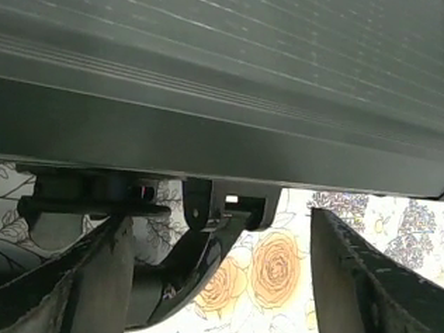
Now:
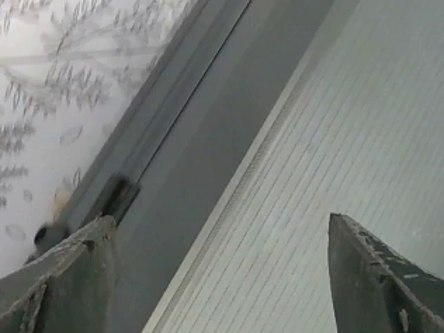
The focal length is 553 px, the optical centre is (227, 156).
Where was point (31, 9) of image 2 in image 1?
out of view
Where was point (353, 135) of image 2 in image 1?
out of view
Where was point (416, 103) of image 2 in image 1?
out of view
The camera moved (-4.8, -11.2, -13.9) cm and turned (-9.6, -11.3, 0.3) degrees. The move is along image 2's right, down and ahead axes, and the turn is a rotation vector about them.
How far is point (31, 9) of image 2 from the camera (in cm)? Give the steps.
Match in image 1: out of view, so can't triangulate
Depth by eye: about 24.1 cm
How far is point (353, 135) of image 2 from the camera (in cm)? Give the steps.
Match in image 1: out of view, so can't triangulate
Depth by eye: about 21.9 cm
